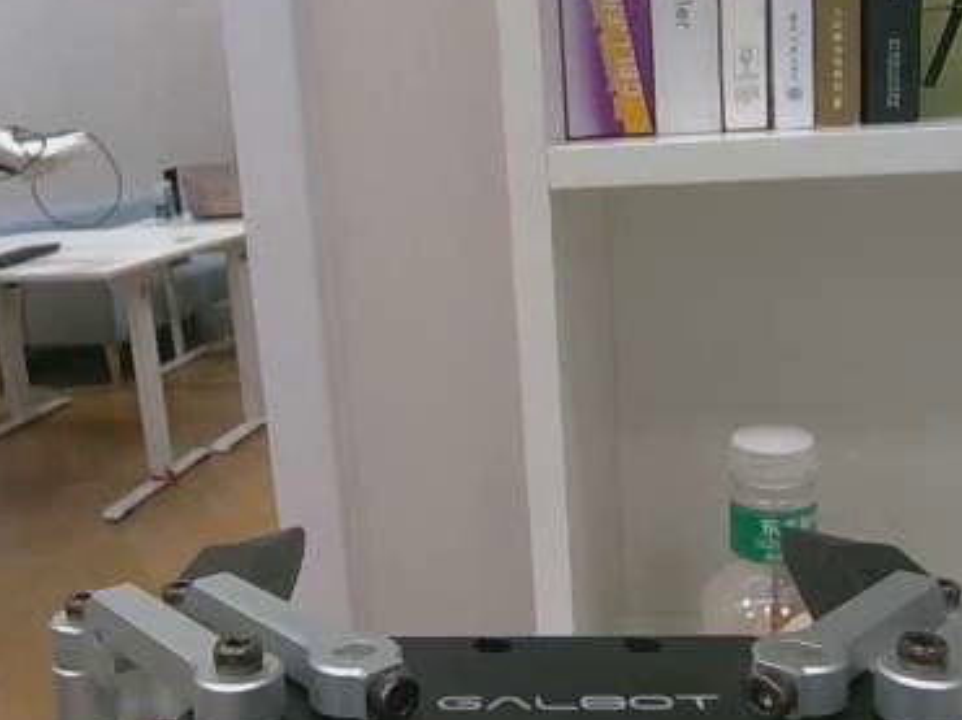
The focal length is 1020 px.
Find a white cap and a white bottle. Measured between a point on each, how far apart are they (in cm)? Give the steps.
White cap: pixel (776, 456), depth ≈ 46.8 cm
White bottle: pixel (752, 596), depth ≈ 47.9 cm
Offset across the image ≈ 6.8 cm
Depth offset = 47.9 - 46.8 = 1.1 cm
Straight-line distance = √(offset across the image² + depth offset²) = √(6.8² + 1.1²) = 6.9 cm
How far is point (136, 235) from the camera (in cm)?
369.1
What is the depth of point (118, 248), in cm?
332.9
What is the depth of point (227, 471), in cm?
326.3
